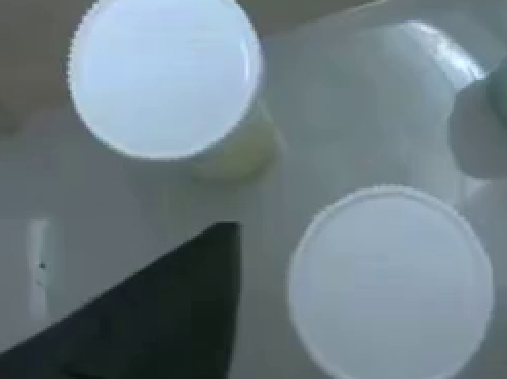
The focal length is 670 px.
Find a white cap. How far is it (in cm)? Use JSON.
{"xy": [165, 64], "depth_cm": 9.6}
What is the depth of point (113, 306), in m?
0.07
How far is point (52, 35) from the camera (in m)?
0.12
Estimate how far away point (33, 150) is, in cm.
15.0
